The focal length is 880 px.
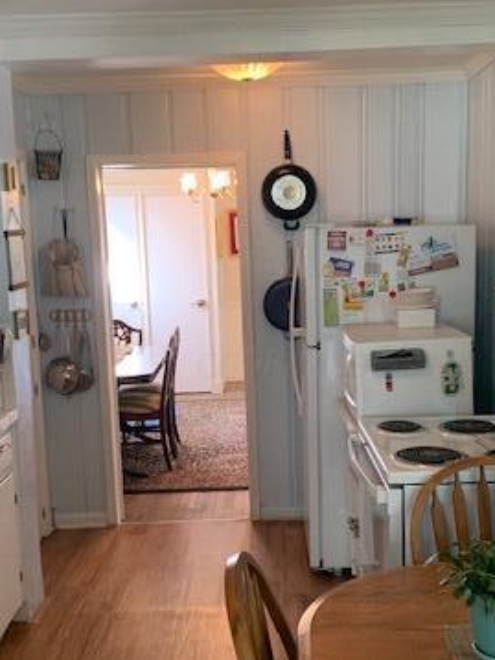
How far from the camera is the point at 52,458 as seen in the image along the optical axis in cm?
487

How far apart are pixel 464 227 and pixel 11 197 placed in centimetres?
193

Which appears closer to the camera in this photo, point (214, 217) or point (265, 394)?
point (265, 394)

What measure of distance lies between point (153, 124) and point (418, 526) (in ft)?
9.78

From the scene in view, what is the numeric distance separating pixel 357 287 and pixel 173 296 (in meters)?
4.55

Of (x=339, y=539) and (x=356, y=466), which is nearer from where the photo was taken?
(x=356, y=466)

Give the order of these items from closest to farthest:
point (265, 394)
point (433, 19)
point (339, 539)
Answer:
point (433, 19) → point (339, 539) → point (265, 394)

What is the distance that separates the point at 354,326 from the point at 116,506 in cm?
190

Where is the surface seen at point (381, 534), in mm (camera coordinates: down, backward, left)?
(658, -2798, -433)

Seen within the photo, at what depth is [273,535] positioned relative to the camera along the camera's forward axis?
15.2 ft

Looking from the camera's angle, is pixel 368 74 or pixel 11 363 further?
pixel 368 74

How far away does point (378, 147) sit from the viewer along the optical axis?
15.2 ft

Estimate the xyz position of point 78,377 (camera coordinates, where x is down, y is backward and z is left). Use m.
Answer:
(0.26, -4.75, 0.91)

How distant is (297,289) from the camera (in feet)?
14.5

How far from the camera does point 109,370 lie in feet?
15.7

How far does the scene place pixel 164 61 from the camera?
11.3 ft

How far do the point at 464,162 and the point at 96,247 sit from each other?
6.52 feet

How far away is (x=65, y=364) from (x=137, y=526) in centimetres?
98

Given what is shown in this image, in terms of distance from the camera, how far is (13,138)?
367cm

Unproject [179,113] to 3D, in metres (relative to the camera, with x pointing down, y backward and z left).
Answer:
(-1.13, -4.65, 0.35)

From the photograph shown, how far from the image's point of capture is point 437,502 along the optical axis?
2444mm

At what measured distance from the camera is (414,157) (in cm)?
463

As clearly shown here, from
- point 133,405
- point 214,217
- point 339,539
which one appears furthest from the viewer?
point 214,217
